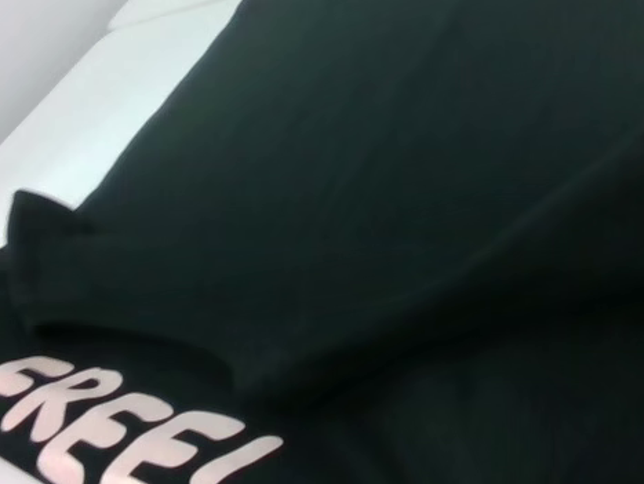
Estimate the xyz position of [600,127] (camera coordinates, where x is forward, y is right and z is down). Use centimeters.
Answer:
(35.3, 11.7, -4.8)

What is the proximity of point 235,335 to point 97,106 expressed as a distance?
46.3 cm

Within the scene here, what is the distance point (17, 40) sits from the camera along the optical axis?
95.8 centimetres

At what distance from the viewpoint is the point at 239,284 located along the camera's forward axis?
0.428m

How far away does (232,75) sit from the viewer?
0.628 metres

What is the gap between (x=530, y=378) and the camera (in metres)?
0.291

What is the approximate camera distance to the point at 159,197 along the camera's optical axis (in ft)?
1.830

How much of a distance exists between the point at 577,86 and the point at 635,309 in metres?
0.131

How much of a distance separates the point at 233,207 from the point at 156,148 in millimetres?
153

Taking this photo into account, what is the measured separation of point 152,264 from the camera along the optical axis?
488 mm

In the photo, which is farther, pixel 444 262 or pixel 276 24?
pixel 276 24

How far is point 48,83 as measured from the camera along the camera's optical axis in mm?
990

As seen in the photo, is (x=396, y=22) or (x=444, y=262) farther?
(x=396, y=22)

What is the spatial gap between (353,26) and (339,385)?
305 millimetres

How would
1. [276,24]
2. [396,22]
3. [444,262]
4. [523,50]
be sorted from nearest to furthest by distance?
[444,262] < [523,50] < [396,22] < [276,24]

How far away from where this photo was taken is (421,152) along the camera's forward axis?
0.416 meters

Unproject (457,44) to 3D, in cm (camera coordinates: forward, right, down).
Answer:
(46.5, 7.5, -11.0)

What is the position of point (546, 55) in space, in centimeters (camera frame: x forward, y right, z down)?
(40.9, 11.0, -9.1)

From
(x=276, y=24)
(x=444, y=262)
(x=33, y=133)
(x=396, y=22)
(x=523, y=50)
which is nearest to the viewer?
(x=444, y=262)

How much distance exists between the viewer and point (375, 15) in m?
0.553

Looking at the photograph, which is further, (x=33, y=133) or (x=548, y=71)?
(x=33, y=133)

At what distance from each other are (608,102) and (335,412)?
0.577 ft

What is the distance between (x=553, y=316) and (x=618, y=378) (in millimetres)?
37
